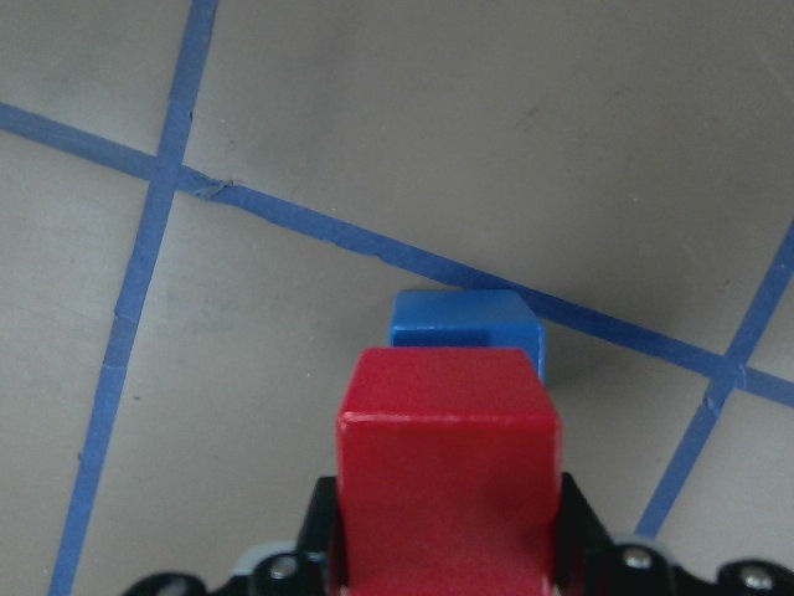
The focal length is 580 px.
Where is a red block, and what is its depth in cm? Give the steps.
Pixel: (448, 431)
Edge pixels: (339, 471), (560, 471)
Apparent span = 560 - 339 = 221 px
Actual span ≈ 5.0 cm
Depth = focal length × actual span / apparent span = 580 × 5.0 / 221 = 13.1 cm
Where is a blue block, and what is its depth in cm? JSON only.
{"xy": [475, 317], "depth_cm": 19.1}
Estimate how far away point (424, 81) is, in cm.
21.2
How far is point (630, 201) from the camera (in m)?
0.220
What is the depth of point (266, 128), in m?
0.217
